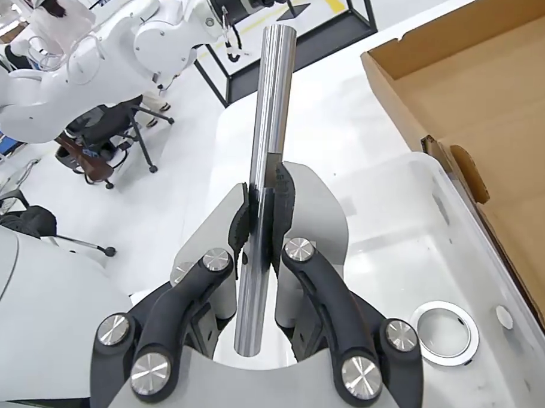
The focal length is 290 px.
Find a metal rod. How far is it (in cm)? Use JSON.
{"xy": [280, 37], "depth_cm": 11.3}
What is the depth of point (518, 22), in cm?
38.5
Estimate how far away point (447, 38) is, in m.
0.406
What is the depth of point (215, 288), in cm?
7.9
